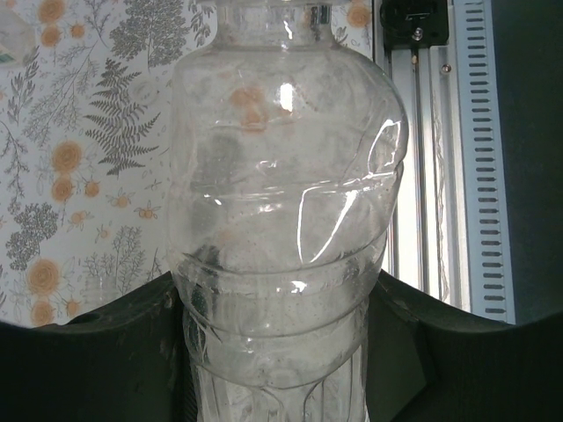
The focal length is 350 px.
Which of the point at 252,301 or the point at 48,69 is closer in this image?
the point at 252,301

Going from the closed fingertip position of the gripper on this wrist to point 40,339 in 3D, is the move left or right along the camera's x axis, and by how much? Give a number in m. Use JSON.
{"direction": "left", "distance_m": 0.032}

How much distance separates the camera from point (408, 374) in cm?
6.8

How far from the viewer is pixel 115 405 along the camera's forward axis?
66 millimetres

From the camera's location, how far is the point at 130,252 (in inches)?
15.46

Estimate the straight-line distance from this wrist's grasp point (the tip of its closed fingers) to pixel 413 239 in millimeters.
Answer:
252

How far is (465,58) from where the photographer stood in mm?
384

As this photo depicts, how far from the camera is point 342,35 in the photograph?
40.7 centimetres

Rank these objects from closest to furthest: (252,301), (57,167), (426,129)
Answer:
(252,301), (426,129), (57,167)

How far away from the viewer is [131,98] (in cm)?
42.7

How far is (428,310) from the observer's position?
0.263ft

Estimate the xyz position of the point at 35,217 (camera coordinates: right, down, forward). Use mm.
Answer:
(-295, 7, 415)

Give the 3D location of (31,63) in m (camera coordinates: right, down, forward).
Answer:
(-0.329, -0.197, 0.454)

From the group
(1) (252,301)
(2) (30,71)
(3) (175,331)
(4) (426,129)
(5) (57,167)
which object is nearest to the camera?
(1) (252,301)

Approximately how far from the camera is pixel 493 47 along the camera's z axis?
38.2 centimetres

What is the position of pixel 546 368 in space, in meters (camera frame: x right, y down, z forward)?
(0.029, 0.017, 0.036)

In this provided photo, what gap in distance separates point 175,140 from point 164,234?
0.370 ft

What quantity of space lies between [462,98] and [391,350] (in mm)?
380

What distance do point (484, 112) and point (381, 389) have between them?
37.8cm

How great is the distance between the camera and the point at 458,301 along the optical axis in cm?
34.3

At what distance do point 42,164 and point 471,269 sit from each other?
1.673 feet

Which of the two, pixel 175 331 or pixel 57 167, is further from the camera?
pixel 57 167

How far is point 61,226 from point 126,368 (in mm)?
415

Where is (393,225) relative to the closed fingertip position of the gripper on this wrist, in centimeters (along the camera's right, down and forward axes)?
(12.1, -0.4, 21.5)

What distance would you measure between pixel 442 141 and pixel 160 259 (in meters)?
0.337

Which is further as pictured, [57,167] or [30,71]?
[30,71]

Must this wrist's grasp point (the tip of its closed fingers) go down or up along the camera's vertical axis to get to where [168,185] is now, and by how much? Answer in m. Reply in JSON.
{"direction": "up", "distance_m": 0.050}
